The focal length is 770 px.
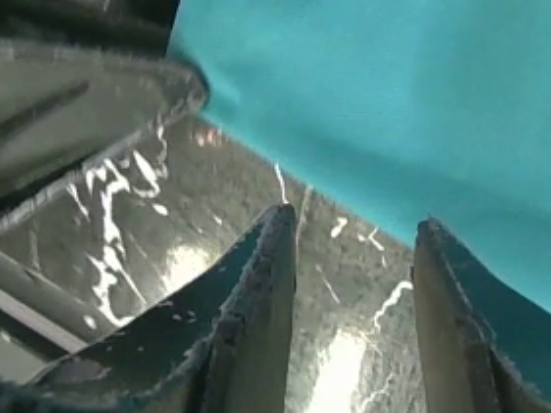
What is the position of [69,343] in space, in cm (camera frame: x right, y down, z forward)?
(-9.2, 6.1, 36.7)

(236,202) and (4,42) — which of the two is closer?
(4,42)

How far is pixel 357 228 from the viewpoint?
9.91 inches

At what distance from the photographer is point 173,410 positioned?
0.06 meters

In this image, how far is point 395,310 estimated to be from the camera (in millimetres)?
255

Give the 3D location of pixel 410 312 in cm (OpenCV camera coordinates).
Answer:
(4.4, 3.4, 25.1)

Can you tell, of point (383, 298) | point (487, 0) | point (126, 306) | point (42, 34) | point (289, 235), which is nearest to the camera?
point (289, 235)

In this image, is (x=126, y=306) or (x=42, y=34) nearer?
(x=42, y=34)

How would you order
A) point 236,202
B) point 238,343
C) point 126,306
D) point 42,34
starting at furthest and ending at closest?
1. point 126,306
2. point 236,202
3. point 42,34
4. point 238,343

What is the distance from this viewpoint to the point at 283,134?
228 millimetres

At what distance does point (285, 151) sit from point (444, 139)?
4.9 cm

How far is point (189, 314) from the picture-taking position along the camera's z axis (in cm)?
9.7

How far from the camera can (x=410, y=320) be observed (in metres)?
0.25

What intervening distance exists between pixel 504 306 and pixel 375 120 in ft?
0.41

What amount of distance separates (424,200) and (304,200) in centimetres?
5.7

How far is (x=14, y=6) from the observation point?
0.771 ft

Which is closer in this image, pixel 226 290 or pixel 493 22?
pixel 226 290

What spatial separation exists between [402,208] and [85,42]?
4.39 inches

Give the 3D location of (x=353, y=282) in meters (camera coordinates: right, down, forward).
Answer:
(0.027, 0.025, 0.260)

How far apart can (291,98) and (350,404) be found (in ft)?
0.39

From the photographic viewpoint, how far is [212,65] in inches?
9.22

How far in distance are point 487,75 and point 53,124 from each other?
12.8 cm

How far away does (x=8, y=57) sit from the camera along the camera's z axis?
21.7cm
